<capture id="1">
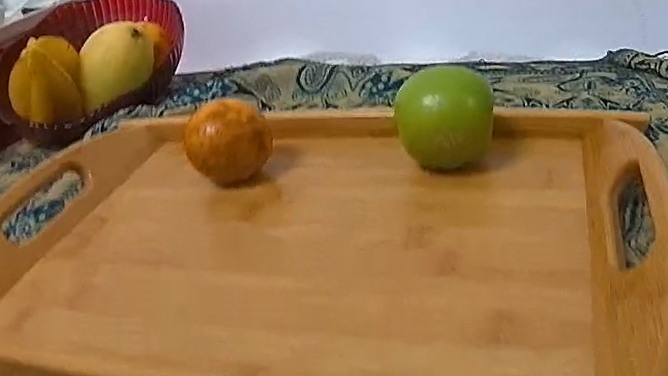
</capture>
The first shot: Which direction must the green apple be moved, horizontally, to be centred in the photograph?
Left
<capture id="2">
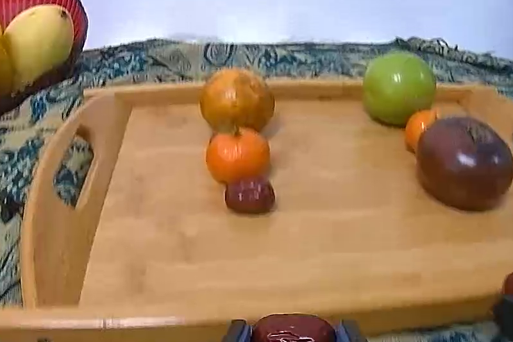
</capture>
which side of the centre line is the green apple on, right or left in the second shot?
Right
